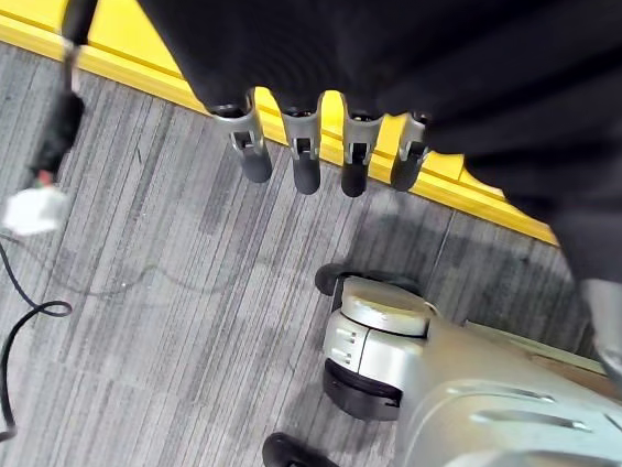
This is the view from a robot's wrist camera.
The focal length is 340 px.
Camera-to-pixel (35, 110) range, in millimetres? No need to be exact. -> 604
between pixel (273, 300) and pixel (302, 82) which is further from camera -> pixel (273, 300)
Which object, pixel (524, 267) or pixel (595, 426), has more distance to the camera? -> pixel (524, 267)
